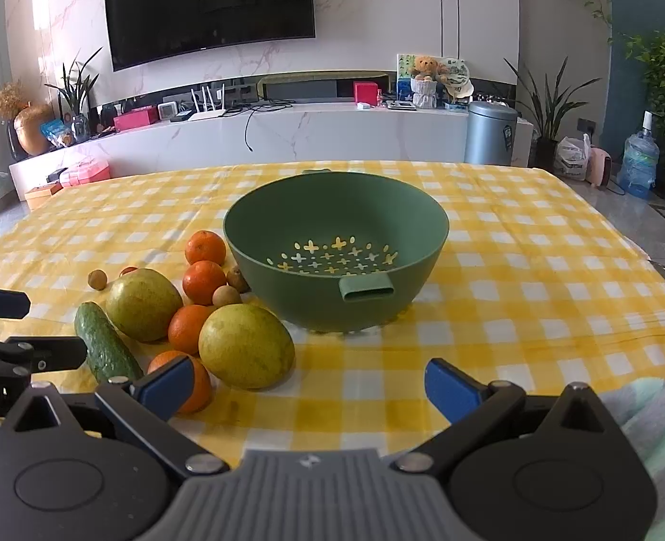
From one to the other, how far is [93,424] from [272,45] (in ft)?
6.77

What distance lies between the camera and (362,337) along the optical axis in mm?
297

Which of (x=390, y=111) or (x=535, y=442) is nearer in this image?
(x=535, y=442)

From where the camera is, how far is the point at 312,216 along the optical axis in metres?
0.40

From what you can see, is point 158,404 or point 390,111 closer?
point 158,404

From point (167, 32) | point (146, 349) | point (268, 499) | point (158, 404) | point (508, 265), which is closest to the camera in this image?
point (268, 499)

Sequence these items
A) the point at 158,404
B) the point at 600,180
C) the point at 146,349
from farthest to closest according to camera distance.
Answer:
the point at 600,180 → the point at 146,349 → the point at 158,404

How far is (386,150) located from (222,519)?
6.169ft

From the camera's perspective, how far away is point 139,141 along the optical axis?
1720 millimetres

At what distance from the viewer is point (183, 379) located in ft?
0.39

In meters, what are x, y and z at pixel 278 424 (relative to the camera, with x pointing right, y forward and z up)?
(-0.036, 0.229, -0.106)

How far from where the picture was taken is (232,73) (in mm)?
1765

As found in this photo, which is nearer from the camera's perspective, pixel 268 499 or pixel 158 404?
pixel 268 499

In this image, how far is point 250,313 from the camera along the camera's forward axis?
24.2 centimetres

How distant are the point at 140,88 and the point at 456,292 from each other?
7.382ft

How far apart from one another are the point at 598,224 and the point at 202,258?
595mm

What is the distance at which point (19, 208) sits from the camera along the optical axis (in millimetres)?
1782

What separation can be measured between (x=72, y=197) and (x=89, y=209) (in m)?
0.14

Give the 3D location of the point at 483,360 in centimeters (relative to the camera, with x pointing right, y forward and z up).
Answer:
(12.6, 27.1, -7.3)

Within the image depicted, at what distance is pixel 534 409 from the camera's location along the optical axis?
0.08 m

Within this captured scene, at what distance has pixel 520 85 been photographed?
5.714 feet

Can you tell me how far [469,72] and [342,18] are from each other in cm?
78.0

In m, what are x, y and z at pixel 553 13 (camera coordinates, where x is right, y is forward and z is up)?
(1.386, 1.437, 1.565)
